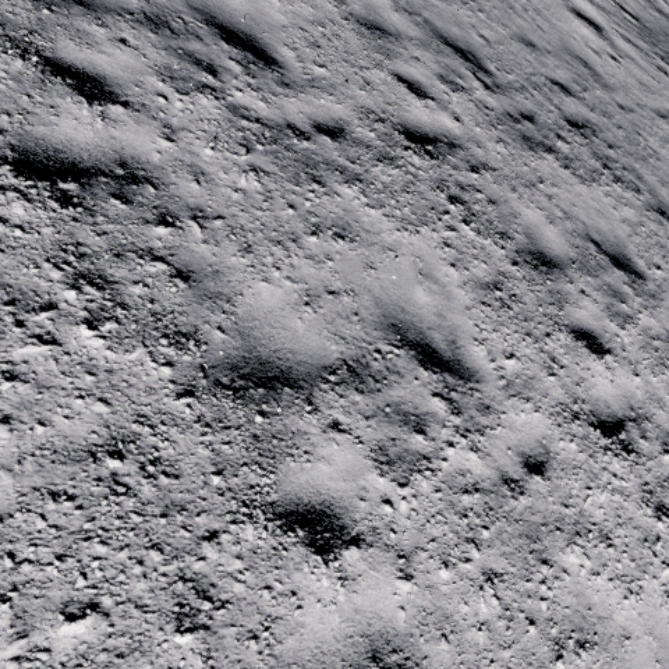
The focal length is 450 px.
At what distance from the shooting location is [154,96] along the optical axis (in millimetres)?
4221

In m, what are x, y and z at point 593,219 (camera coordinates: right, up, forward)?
(3.90, 1.71, 6.68)

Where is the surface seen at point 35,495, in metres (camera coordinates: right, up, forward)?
(-1.67, -0.91, 2.51)

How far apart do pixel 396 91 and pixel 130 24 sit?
10.4 feet

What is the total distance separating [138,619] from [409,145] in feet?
17.7

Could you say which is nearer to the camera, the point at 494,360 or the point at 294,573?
the point at 294,573

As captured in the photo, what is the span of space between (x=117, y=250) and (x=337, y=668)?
128 inches

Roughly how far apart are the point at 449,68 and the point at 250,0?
3.10 metres

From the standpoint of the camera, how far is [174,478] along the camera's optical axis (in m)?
2.84

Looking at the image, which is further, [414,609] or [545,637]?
[545,637]

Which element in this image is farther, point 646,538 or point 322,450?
point 646,538

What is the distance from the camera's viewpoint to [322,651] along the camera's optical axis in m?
2.75

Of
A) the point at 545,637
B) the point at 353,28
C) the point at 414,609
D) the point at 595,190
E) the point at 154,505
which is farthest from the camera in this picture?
the point at 595,190

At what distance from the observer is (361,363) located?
3843 mm

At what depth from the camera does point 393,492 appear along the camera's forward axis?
344 centimetres

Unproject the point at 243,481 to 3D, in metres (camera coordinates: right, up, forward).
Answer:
(-0.62, -1.01, 3.01)

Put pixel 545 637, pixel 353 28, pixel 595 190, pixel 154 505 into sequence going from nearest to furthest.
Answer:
pixel 154 505 < pixel 545 637 < pixel 353 28 < pixel 595 190

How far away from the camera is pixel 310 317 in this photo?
3.82 meters

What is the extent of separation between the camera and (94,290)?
316cm

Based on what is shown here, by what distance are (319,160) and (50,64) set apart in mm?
2431

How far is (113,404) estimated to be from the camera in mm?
2883

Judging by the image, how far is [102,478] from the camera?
8.79 feet

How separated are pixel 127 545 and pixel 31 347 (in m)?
1.36
